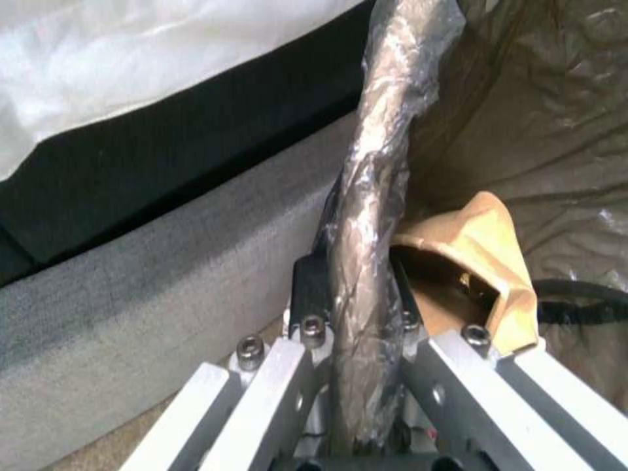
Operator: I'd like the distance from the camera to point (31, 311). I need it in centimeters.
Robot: 28.6 centimeters.
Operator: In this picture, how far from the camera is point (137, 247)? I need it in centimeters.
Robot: 32.3 centimeters.
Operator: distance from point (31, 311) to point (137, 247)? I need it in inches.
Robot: 3.7 inches.
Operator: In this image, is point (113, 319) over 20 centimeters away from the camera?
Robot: Yes.
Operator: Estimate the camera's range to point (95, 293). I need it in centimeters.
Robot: 30.9 centimeters.
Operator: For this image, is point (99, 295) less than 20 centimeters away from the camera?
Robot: No.
